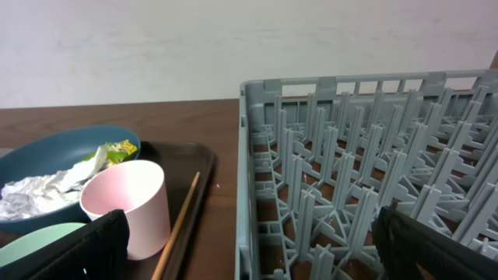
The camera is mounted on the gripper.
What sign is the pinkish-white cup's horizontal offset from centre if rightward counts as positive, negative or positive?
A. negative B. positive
A.
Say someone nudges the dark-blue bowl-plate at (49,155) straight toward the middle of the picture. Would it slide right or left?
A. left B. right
B.
